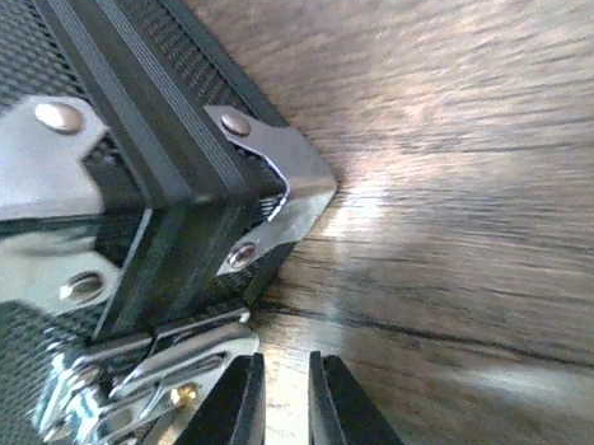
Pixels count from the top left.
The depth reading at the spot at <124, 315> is 0.078 meters.
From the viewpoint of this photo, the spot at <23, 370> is 0.074 meters away.
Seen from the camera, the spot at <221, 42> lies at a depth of 0.113 meters.
